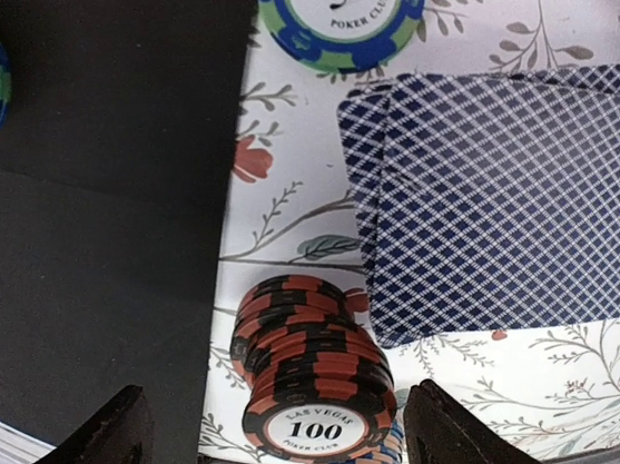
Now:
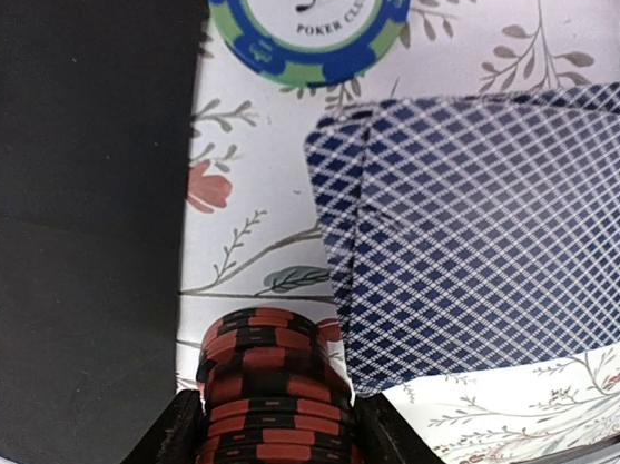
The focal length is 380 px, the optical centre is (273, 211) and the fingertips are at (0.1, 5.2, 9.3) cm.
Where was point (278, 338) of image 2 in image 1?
[309, 299]
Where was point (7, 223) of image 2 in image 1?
[64, 191]
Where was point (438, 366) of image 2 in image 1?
[453, 323]
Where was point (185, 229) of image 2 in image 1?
[229, 197]
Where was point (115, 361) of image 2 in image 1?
[152, 328]
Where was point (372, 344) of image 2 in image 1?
[394, 296]
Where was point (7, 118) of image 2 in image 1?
[71, 94]
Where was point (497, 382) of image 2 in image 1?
[513, 366]
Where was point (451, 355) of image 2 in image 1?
[465, 312]
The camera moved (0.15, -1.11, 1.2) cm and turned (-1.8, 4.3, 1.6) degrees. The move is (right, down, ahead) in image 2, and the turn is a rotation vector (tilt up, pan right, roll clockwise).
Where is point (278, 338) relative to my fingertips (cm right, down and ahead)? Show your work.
Match in image 1: (309, 299)
Lens distortion: small
Without the rotation = (309, 299) rotated by (1.8, -4.3, -1.6) degrees = (282, 286)
Shift in y = 286 - 338 = -52 px
Pixels from centre = 286 - 211 = 75 px
Depth = (focal length · move down - pixels from centre · move ahead) / shift = (380 · (-1.11) - 75 · 1.2) / (-52) = (-421.8 - 90) / (-52) = -511.8 / (-52) = 9.8 cm
Right of the camera = (x - centre x) · depth / focal length = (278 - 273) · 9.8 / 380 = 0.1 cm
Down from the camera = (y - centre y) · depth / focal length = (338 - 211) · 9.8 / 380 = 3.3 cm
From the fingertips = (right, down, depth) - fingertips = (0.1, 3.3, 9.8) - (0.1, 5.2, 9.3) = (0.0, -1.9, 0.5) cm
If I closed now, would that point be between the fingertips? maybe
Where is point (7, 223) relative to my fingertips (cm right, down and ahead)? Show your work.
Match in image 1: (64, 191)
Lens distortion: too large to triangulate
Estimated depth ≈ 9.1 cm
Right of the camera ≈ -7.7 cm
Down from the camera ≈ 0.3 cm
From the fingertips = (right, down, depth) - fingertips = (-7.7, 0.3, 9.1) - (0.1, 5.2, 9.3) = (-7.8, -4.9, -0.2) cm
If I closed now, would that point be between the fingertips? no
